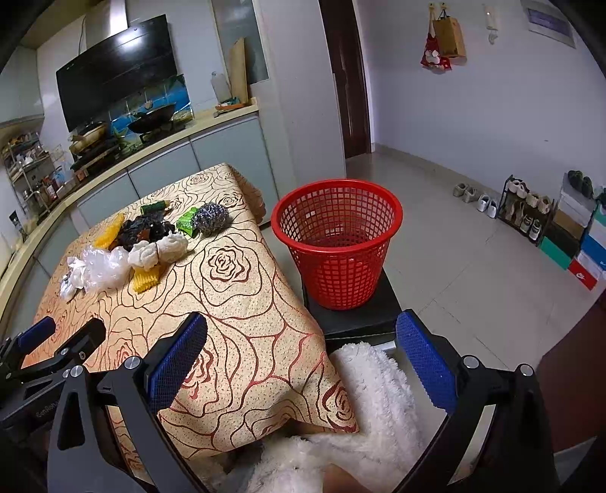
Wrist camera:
Checking: how far is the point at column 352, row 57 from my camera right now?

162.7cm

does the point at column 439, row 191 exceed 270cm in distance from the camera
Write 1 for yes and 0 for no.

0

Could you tell me how far apart the point at column 333, row 230 and the point at column 352, row 57 really are?

216.1cm

Is the point at column 272, row 426 located more distant from the camera compared to the point at column 413, row 77? Write 1 for yes and 0 for no.

0

Of the two, the point at column 316, row 101 and the point at column 333, row 230, which one is farther back?

The point at column 316, row 101

Find the depth of the point at column 124, row 189.

91.3cm

